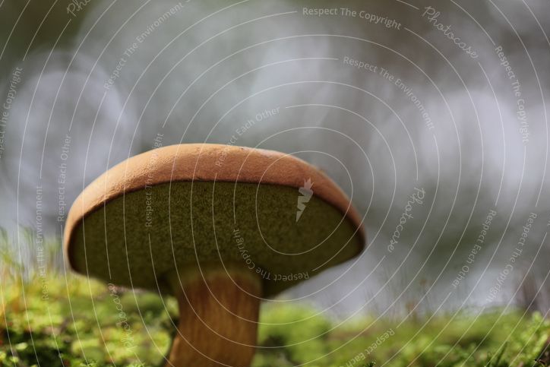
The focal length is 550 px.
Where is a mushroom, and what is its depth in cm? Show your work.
Position in the image: (212, 245)
Edge pixels: (66, 256), (362, 233)
Size in pixels = √((362 − 66)² + (256 − 233)²) = 297 px
Real size ≈ 7.9 cm
Distance = focal length × real size ÷ size in pixels = 550 × 7.9 ÷ 297 = 14.6 cm
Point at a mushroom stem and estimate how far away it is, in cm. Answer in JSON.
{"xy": [212, 331], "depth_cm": 14.8}
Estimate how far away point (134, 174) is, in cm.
12.2
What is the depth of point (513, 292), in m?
0.164
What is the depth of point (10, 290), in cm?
15.5
